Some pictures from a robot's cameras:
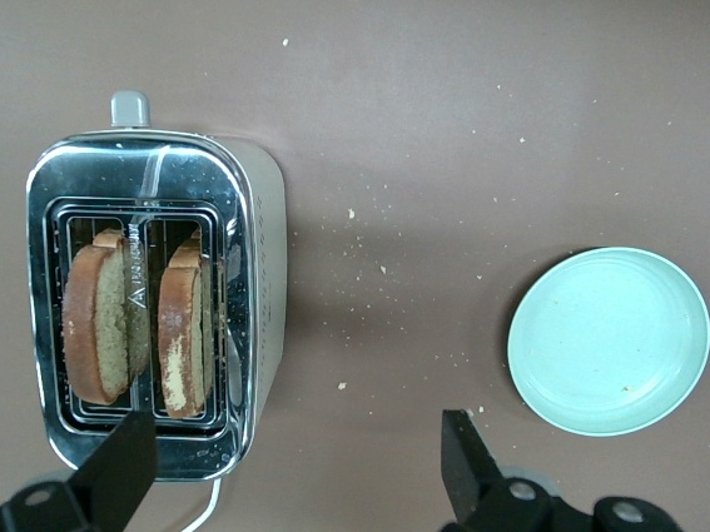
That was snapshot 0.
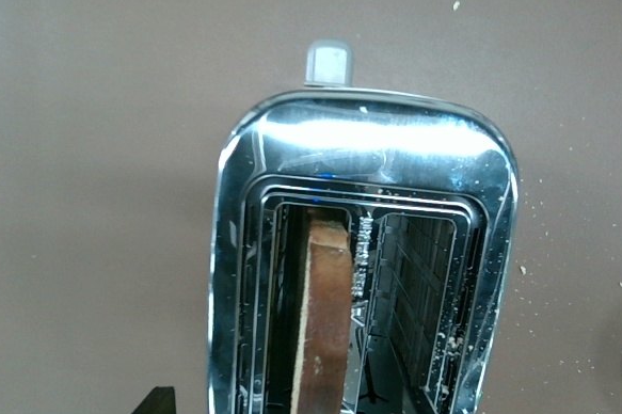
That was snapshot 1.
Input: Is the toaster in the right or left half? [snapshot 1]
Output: right
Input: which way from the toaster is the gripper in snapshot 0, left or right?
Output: right
